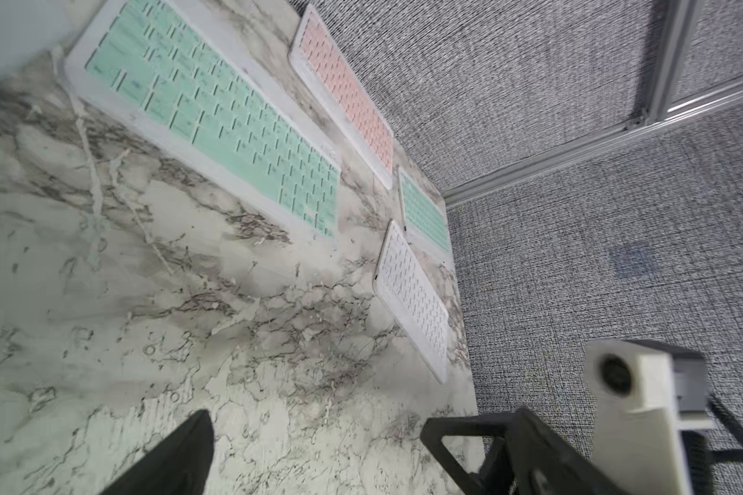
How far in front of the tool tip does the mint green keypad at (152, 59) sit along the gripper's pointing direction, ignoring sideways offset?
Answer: Approximately 0.195 m.
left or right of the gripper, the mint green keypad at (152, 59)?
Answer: Left.
